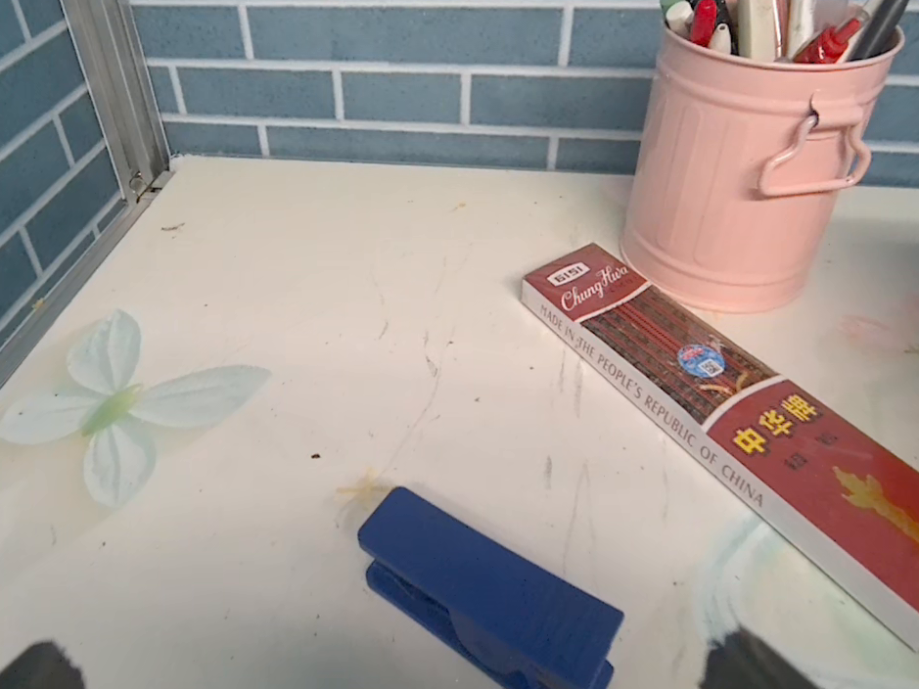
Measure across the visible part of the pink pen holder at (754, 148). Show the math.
True span ≈ 11.1 cm
Opposite edges: (729, 310), (778, 62)
Span in pixels = √((778 - 729)² + (310 - 62)²) = 253 px
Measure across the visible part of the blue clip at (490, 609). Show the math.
True span ≈ 3.3 cm
Opposite edges: (458, 651), (529, 561)
Span in pixels = √((529 - 458)² + (651 - 561)²) = 115 px
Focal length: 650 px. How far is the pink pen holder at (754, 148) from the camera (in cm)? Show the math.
Distance from the camera = focal length × true span / span in pixels = 650 × 11.1 / 253 = 28.5 cm
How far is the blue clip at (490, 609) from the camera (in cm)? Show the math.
Distance from the camera = focal length × true span / span in pixels = 650 × 3.3 / 115 = 18.7 cm
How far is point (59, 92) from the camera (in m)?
0.439
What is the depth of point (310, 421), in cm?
28.6
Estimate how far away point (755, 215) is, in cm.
28.7
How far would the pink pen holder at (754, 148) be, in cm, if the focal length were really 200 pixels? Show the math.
Distance from the camera = focal length × true span / span in pixels = 200 × 11.1 / 253 = 8.8 cm
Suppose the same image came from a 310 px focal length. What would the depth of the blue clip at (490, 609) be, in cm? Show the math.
Distance from the camera = focal length × true span / span in pixels = 310 × 3.3 / 115 = 8.9 cm
